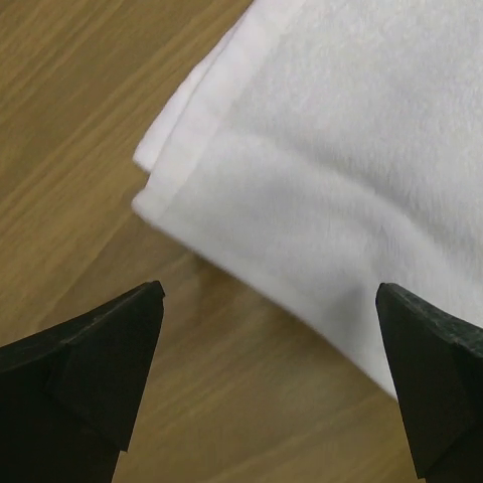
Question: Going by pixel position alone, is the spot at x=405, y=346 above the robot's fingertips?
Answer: no

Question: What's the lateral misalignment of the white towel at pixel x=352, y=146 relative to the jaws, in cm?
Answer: right: 3.4

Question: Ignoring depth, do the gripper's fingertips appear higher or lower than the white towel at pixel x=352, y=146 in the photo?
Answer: lower

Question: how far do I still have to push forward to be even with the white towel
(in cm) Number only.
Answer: 5.1

